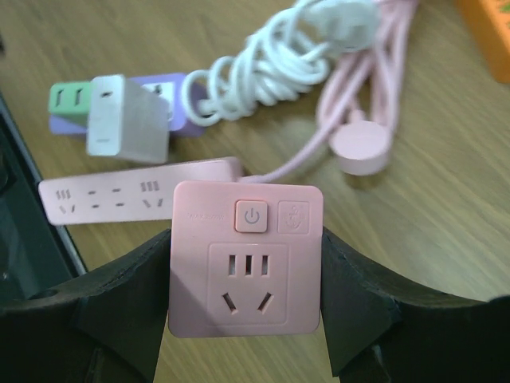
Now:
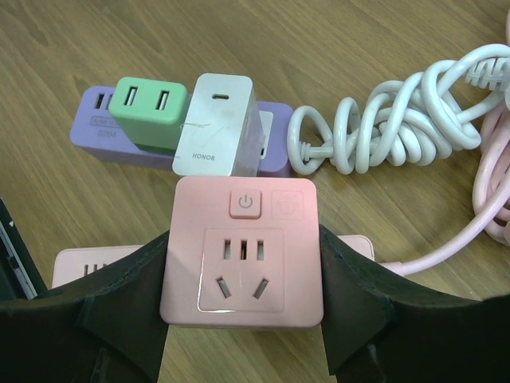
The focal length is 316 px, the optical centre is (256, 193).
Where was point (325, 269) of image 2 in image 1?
on the gripper
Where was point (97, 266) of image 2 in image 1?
[68, 182]
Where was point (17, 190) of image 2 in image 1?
[32, 134]
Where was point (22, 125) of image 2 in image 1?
[33, 87]
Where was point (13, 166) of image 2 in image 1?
[29, 117]
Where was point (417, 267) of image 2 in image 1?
[268, 180]
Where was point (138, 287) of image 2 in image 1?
on the gripper
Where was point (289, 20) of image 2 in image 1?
out of view
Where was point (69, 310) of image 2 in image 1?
on the gripper
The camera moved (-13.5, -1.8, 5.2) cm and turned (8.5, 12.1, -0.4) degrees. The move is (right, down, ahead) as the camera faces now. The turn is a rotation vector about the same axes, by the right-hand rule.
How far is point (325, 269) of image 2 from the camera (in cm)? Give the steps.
Match in image 1: it moves with the camera, so can't triangulate
Estimated depth ≈ 11.6 cm
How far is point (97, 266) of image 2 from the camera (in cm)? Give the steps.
Match in image 1: (68, 182)
Lens distortion: small
Without the rotation = (68, 182) rotated by (-8.5, -12.1, 0.4) degrees = (-39, 230)
Disparity in x = -39 - 97 = -136 px
Pixels from centre = -39 - 256 = -295 px
Depth = (focal length · move right - pixels from centre · move ahead) / disparity = (316 · (-13.5) - (-295) · 5.2) / (-136) = (-4266 - (-1534)) / (-136) = -2732 / (-136) = 20.1 cm
